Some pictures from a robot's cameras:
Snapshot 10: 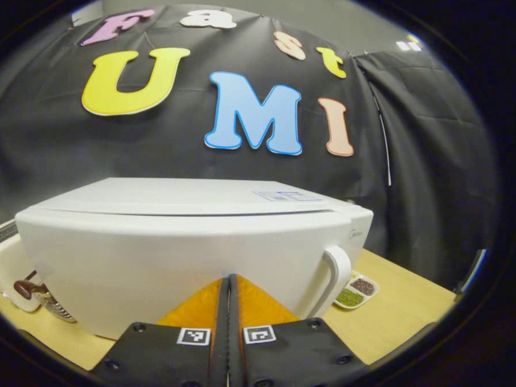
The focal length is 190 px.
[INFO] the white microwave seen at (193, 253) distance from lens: 123 millimeters.
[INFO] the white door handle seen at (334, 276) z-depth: 152 millimeters.
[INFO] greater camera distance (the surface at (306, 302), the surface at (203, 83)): The surface at (203, 83).
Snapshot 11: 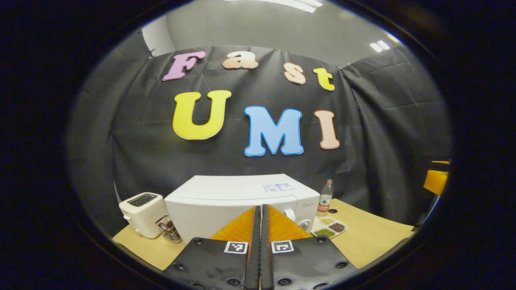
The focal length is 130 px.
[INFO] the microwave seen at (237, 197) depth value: 317 millimeters.
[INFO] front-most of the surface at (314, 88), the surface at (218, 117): The surface at (218, 117).
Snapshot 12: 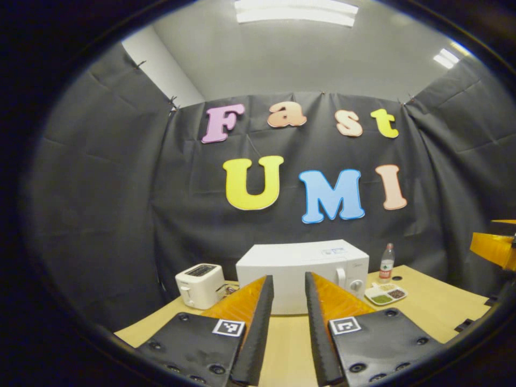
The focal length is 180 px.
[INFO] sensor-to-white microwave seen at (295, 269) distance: 467 millimeters.
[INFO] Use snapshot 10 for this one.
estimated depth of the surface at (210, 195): 223 millimeters.
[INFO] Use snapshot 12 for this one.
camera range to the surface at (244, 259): 561 millimeters.
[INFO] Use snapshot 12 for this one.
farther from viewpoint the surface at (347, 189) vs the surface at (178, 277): The surface at (347, 189).
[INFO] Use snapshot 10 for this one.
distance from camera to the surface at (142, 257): 108 millimeters.
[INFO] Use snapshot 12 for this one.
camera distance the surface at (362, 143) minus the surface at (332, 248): 345 millimeters.
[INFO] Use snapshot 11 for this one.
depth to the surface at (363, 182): 810 millimeters.
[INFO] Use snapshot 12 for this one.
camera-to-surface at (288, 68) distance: 1759 millimeters.
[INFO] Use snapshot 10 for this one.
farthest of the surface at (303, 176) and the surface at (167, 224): The surface at (303, 176).
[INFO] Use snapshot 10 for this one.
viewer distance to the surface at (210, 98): 486 millimeters.
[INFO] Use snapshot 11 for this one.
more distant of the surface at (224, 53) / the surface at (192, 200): The surface at (224, 53).
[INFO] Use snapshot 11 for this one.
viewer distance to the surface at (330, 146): 810 millimeters.
